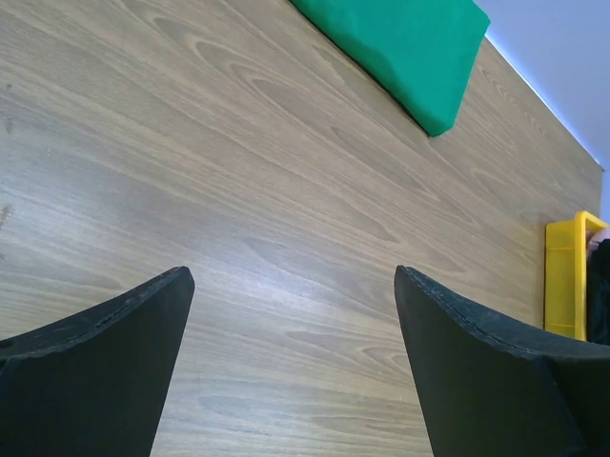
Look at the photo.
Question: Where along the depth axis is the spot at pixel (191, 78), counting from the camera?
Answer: 31.4 cm.

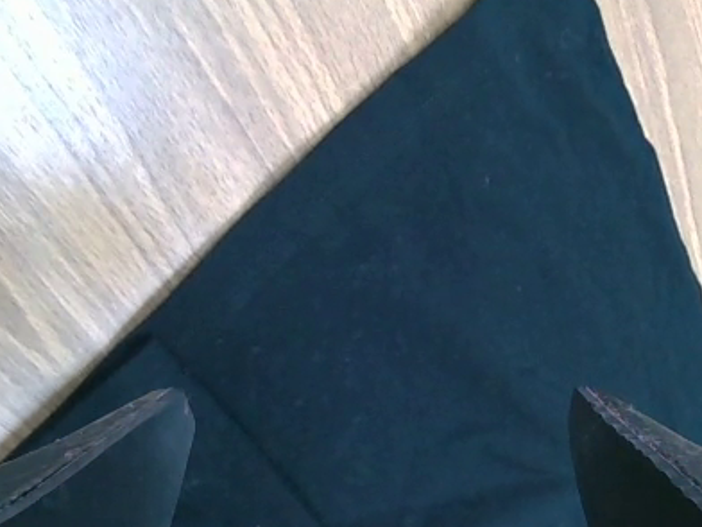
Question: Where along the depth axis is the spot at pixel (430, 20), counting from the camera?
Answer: 25.4 cm.

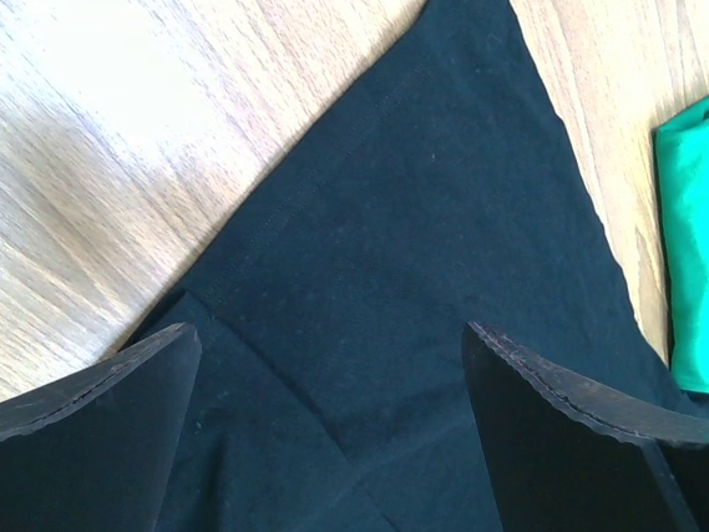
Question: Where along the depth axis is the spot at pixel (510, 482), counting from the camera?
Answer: 11.0 cm.

